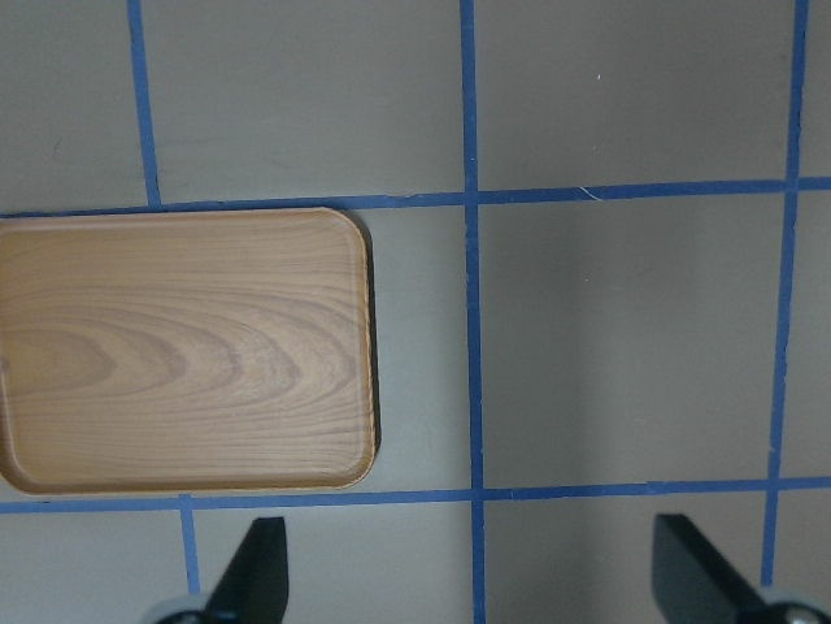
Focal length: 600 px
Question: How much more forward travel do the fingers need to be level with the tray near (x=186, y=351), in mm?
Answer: 320 mm

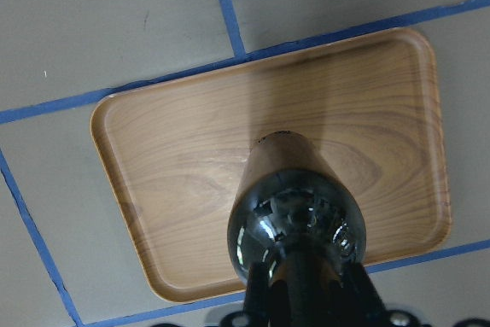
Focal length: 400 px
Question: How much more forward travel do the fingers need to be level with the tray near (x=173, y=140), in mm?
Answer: 213 mm

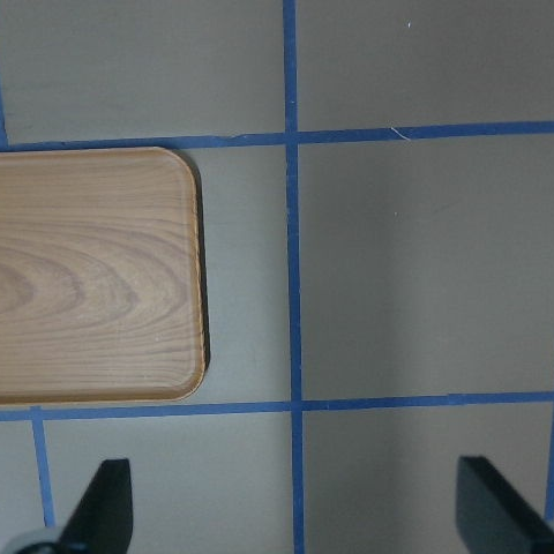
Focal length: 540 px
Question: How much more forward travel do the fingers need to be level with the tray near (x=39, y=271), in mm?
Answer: 314 mm

